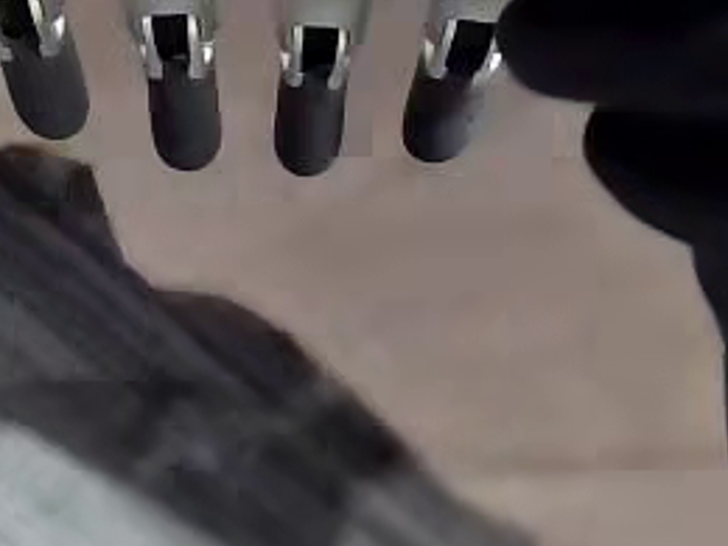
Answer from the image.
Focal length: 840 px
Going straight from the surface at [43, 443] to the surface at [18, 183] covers 17.9 centimetres.
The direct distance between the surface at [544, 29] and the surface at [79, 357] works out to 56.9 centimetres.
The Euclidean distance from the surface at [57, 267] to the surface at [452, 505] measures 39.0 centimetres.
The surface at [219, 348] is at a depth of 64.6 centimetres.
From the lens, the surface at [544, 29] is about 6.8 centimetres away.
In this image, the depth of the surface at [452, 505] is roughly 74.3 centimetres.
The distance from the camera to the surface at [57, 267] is 59.0 centimetres.
